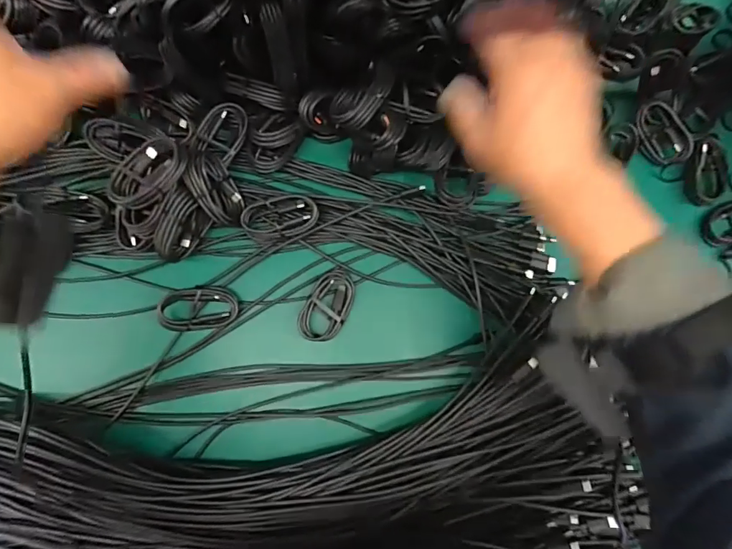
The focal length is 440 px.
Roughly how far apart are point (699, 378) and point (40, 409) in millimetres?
508

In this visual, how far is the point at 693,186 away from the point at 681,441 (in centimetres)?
36.7

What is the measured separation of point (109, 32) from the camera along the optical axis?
1.316ft

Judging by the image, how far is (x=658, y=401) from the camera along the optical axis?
249 mm

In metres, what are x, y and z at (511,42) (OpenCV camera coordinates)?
(0.085, -0.135, 0.254)

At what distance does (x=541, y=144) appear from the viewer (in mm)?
257

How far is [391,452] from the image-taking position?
0.38 m

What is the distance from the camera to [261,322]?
0.51 m

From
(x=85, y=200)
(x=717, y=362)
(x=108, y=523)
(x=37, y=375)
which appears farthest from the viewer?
(x=37, y=375)

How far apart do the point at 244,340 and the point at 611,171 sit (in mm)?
402

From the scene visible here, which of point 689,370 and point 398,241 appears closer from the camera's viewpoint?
point 689,370

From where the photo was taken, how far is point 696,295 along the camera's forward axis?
0.24 metres

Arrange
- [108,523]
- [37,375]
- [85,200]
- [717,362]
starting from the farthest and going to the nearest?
[37,375], [85,200], [108,523], [717,362]

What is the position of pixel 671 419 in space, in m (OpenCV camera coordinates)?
(0.171, 0.081, 0.243)

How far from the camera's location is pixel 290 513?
372 millimetres

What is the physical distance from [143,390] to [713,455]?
1.436ft

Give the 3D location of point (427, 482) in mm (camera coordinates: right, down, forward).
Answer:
(55, 186, 390)

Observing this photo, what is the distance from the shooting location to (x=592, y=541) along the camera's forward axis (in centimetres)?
40.9

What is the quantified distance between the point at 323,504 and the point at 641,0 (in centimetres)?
62.3

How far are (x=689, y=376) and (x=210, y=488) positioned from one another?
1.183 feet

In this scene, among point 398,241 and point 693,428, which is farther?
point 398,241

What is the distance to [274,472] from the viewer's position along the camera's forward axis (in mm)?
371

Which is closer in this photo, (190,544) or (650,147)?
(190,544)
